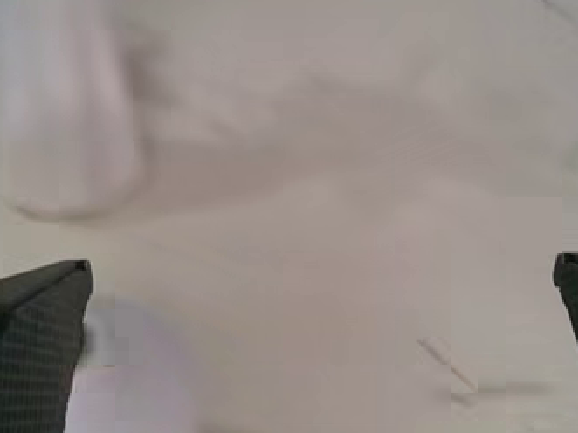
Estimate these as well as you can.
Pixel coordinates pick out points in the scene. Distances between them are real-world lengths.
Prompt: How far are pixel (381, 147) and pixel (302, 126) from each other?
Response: Roughly 1.9 inches.

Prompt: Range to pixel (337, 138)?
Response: Depth: 16.1 inches.

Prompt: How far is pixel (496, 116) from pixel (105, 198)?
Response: Somewhere around 9.9 inches.

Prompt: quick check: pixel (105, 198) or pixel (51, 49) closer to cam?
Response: Closer: pixel (51, 49)

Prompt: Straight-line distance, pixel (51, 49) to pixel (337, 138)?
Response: Straight line: 7.0 inches.

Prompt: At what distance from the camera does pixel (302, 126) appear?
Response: Around 16.2 inches.

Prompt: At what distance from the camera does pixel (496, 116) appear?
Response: I'd estimate 17.4 inches.

